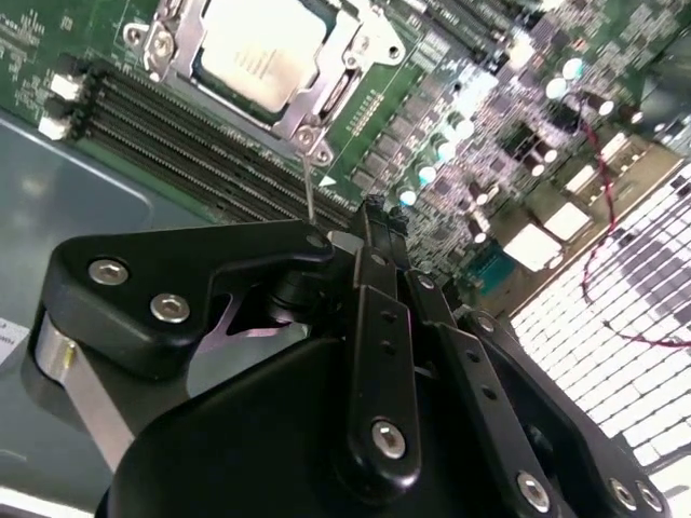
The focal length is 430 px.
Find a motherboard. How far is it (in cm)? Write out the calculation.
Pixel: (445, 108)
Opposite edges: (77, 147), (660, 147)
Span in pixels = 660 - 77 = 583 px
Actual span: about 26.4 cm
Distance from the camera = focal length * actual span / span in pixels = 430 * 26.4 / 583 = 19.5 cm
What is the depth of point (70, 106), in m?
0.179
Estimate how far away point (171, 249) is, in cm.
8.4
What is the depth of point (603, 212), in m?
0.192
